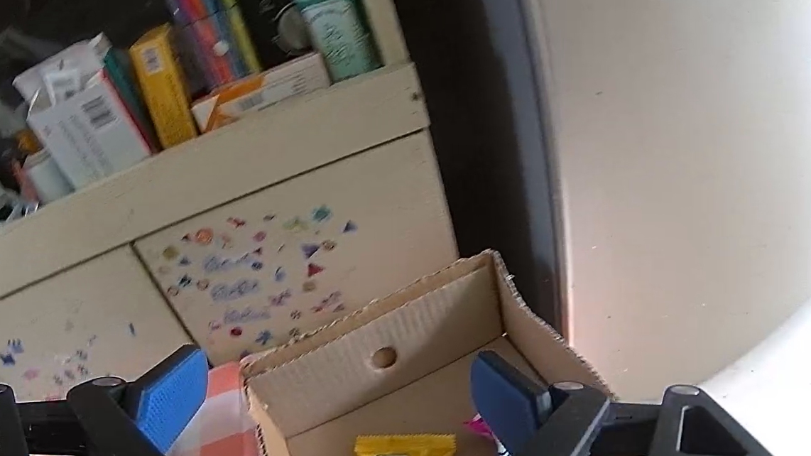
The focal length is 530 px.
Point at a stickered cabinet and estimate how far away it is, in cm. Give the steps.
Position in the image: (241, 275)
Endpoints: (173, 307), (442, 199)
Size in the image = sqrt((442 - 173)**2 + (307 - 199)**2) = 290 px
True size ~ 26.2 cm
Depth = focal length * true size / size in the image = 530 * 26.2 / 290 = 47.9 cm
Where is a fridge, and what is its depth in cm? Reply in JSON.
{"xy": [674, 104], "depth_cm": 33.3}
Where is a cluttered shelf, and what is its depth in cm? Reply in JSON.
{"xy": [127, 104], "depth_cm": 38.2}
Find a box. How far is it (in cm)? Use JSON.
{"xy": [425, 310], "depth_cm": 36.0}
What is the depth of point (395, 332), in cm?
36.0
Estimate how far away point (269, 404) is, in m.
0.353
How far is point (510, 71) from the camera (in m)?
0.410
